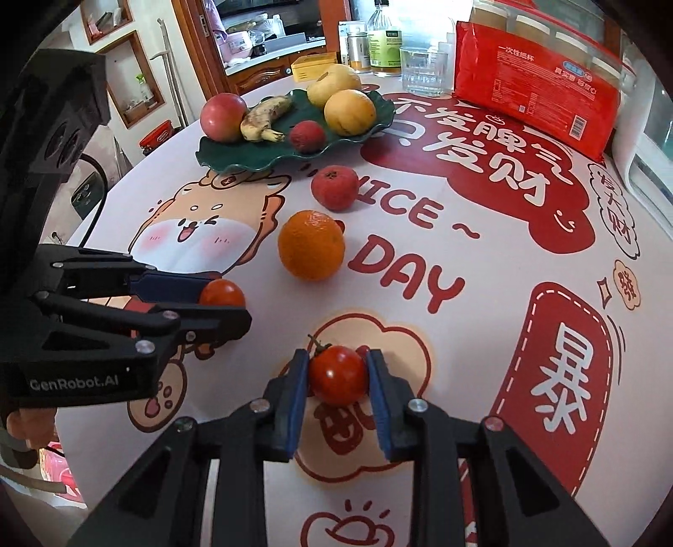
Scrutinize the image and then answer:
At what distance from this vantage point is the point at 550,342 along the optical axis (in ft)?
0.384

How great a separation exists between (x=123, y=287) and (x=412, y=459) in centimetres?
16.7

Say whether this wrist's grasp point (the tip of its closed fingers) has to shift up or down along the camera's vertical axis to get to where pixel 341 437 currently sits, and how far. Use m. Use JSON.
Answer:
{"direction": "down", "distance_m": 0.036}

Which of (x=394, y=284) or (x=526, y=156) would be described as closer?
(x=394, y=284)

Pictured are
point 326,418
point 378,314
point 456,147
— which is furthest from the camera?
point 456,147

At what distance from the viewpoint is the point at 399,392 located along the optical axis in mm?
86

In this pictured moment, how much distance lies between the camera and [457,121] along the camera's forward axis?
0.865 feet

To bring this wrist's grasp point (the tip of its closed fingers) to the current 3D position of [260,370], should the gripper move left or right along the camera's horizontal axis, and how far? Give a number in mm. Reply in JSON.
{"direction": "left", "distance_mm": 44}

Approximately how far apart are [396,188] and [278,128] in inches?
7.40

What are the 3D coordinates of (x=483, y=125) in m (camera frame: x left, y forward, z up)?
(-0.201, 0.259, 0.227)

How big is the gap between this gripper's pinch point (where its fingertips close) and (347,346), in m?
0.010

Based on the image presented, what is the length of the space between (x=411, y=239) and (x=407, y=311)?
0.178ft

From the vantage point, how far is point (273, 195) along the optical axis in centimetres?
21.0

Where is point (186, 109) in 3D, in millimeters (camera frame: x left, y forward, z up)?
(871, 1012, 1039)

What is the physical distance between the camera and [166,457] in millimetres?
49

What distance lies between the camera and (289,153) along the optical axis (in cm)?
23.4

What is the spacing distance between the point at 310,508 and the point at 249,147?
336 millimetres

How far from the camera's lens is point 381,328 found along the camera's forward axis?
139 millimetres

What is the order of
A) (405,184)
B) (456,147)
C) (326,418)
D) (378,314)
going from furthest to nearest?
(456,147) > (405,184) > (378,314) > (326,418)

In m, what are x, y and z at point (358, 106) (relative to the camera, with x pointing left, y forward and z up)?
(-0.020, 0.206, 0.181)

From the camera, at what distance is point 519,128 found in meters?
0.258

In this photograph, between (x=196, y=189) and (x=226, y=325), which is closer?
(x=226, y=325)

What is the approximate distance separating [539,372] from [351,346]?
11.5 cm

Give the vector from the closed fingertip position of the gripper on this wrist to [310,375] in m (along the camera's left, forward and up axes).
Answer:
(0.013, -0.022, -0.001)

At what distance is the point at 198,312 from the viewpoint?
10.7cm

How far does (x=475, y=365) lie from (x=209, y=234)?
21.8 cm
